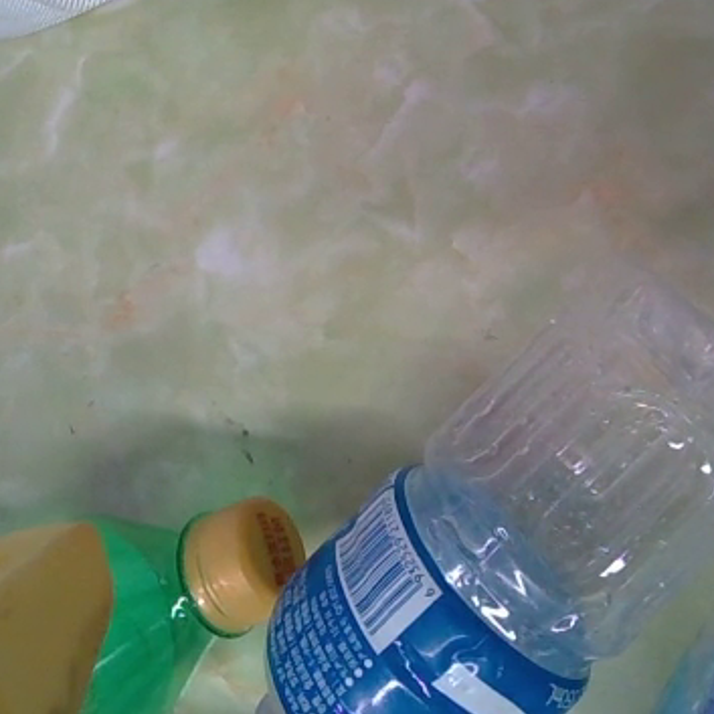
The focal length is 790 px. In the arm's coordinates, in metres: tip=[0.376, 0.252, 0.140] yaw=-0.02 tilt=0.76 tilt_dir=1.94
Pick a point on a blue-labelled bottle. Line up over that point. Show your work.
Blue-labelled bottle: pixel (526, 549)
Spot straight below the gripper: (645, 498)
Error right in the image ~ -0.016 m
Error up in the image ~ -0.007 m
Image right, in the arm's axes = (cos(yaw), sin(yaw)) = (cos(-0.02), sin(-0.02)) = (1.000, -0.020)
Image up, in the arm's axes = (-sin(yaw), cos(yaw)) = (0.020, 1.000)
Move = error right * image right + error up * image up = -0.016 * (1.000, -0.020) + (-0.007) * (0.020, 1.000) = (-0.016, -0.007) m
New position = tip + move = (0.376, 0.252) + (-0.016, -0.007) = (0.360, 0.245) m
Distance to move = sqrt((-0.016)**2 + (-0.007)**2) = 0.017 m
Lined up to begin with (within 0.02 m)? 0.017 < 0.02, so yes
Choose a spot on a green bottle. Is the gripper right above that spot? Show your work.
Green bottle: pixel (146, 650)
Spot straight below the gripper: (645, 498)
Error right in the image ~ -0.119 m
Error up in the image ~ -0.034 m
Image right, in the arm's axes = (cos(yaw), sin(yaw)) = (cos(-0.02), sin(-0.02)) = (1.000, -0.020)
Image up, in the arm's axes = (-sin(yaw), cos(yaw)) = (0.020, 1.000)
Move = error right * image right + error up * image up = -0.119 * (1.000, -0.020) + (-0.034) * (0.020, 1.000) = (-0.120, -0.032) m
New position = tip + move = (0.376, 0.252) + (-0.120, -0.032) = (0.256, 0.220) m
Distance to move = sqrt((-0.120)**2 + (-0.032)**2) = 0.124 m
Lined up (within 0.02 m)? 0.124 >= 0.02, so no
